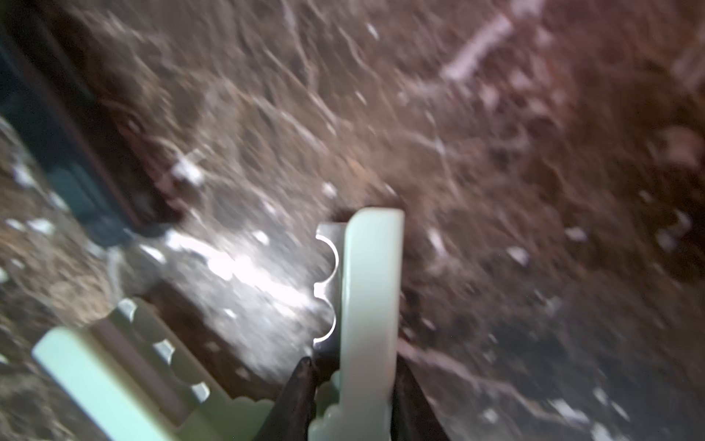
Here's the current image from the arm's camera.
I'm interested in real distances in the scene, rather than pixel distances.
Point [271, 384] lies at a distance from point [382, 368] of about 0.05 metres.
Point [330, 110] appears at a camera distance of 0.09 metres.
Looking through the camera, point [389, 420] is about 0.08 metres away.
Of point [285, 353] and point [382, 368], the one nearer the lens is point [382, 368].
